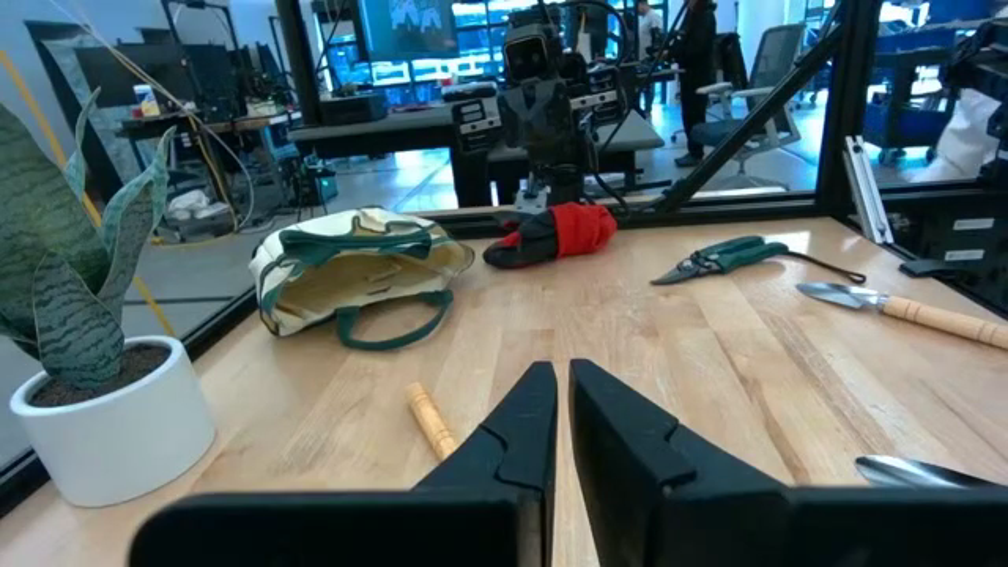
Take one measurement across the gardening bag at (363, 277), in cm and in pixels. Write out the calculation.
True size: about 20.5 cm
Edge pixels: (253, 260), (450, 291)
Size in the image = sqrt((450 - 253)^2 + (291 - 260)^2) = 199 px
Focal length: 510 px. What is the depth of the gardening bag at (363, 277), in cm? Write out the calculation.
Distance = focal length * true size / size in the image = 510 * 20.5 / 199 = 52.5 cm
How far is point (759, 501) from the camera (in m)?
0.039
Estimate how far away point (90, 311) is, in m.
0.298
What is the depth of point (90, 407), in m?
0.298
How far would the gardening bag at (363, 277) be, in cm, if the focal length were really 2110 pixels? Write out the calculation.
Distance = focal length * true size / size in the image = 2110 * 20.5 / 199 = 217.4 cm
